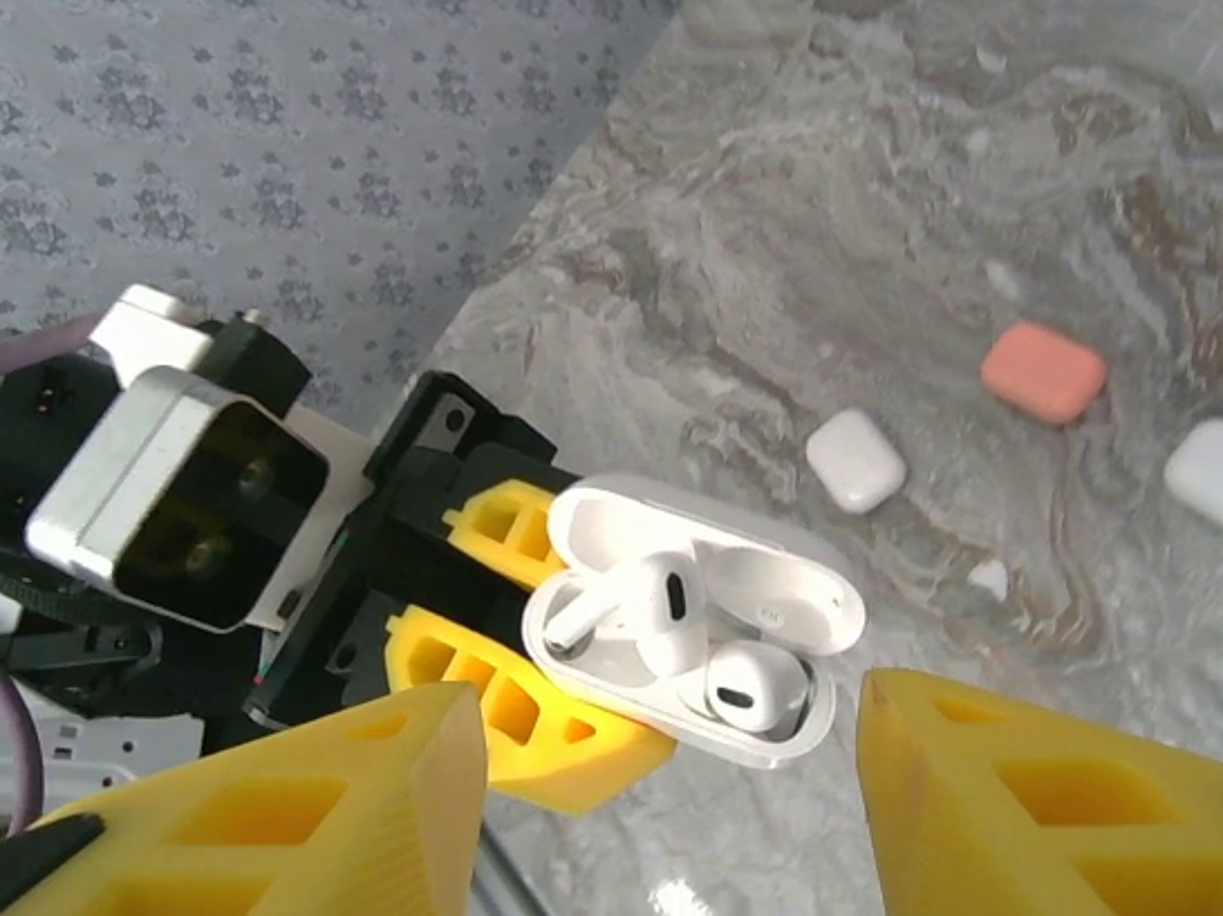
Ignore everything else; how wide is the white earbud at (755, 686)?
1.7 centimeters
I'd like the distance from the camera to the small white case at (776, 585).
15.1 centimeters
